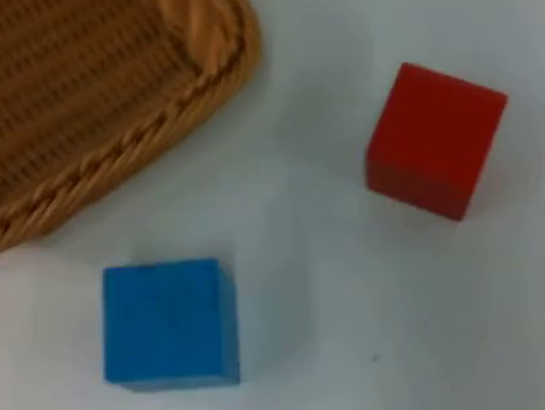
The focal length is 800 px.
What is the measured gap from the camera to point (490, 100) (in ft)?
1.158

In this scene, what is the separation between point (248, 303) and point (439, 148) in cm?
11.6

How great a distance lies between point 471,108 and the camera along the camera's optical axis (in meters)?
0.353

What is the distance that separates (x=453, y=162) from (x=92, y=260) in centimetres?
18.1

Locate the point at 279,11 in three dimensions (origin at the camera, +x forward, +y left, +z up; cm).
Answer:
(43.5, -0.4, 10.2)

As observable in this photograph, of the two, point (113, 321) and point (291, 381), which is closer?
point (113, 321)

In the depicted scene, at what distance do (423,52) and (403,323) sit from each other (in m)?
0.143

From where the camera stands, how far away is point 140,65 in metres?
0.416

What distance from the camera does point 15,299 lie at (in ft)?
1.301

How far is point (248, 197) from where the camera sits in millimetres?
402

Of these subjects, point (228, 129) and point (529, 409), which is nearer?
point (529, 409)

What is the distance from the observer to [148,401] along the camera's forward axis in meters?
0.373

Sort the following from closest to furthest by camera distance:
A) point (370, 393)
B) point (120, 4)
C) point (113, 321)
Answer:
point (113, 321) → point (370, 393) → point (120, 4)

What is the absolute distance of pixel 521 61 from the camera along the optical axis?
412 mm

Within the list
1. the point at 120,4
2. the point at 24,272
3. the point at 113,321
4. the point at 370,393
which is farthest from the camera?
the point at 120,4

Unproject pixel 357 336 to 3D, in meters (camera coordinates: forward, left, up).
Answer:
(0.373, -0.040, -0.062)

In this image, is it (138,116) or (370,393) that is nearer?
(370,393)

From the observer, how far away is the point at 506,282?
0.375 metres

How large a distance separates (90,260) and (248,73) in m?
0.124

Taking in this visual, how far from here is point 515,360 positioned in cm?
36.2

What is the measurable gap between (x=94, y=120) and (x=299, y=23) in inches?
4.67

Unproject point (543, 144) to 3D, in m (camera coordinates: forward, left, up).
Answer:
(0.396, -0.133, 0.030)

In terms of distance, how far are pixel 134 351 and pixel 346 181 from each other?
137 millimetres
